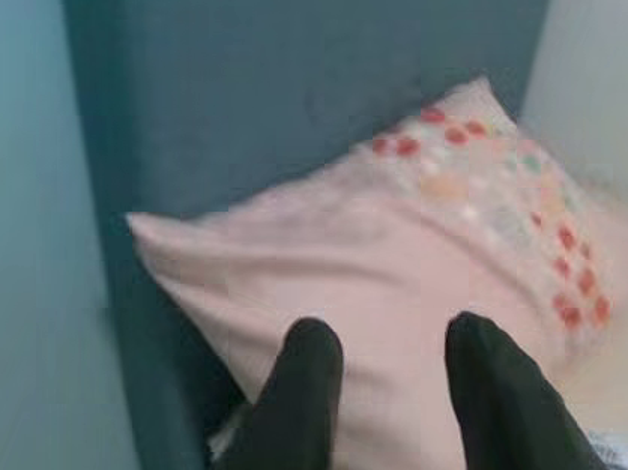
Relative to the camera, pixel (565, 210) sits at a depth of 0.755 metres.
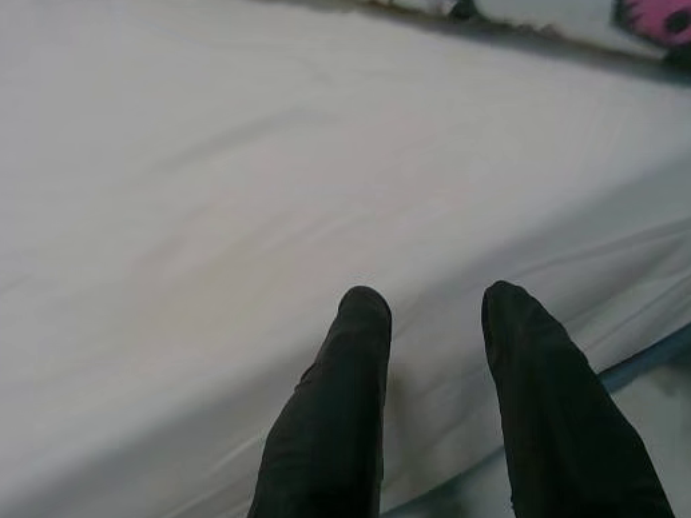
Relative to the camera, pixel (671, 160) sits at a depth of 0.209 metres.
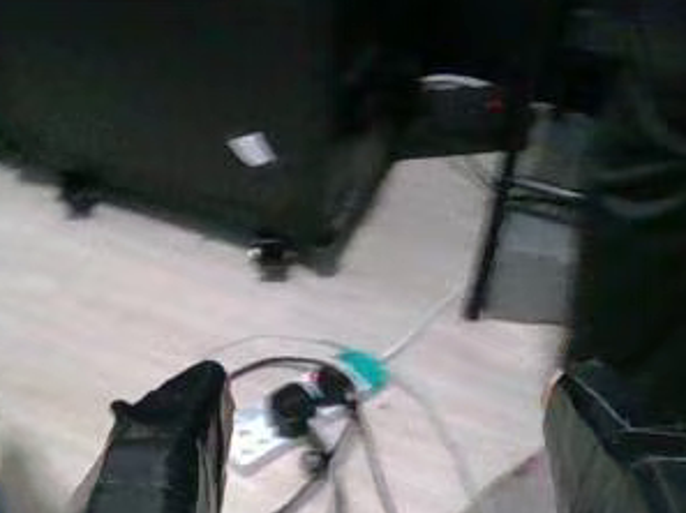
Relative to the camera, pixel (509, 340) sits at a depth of 1.043 metres.
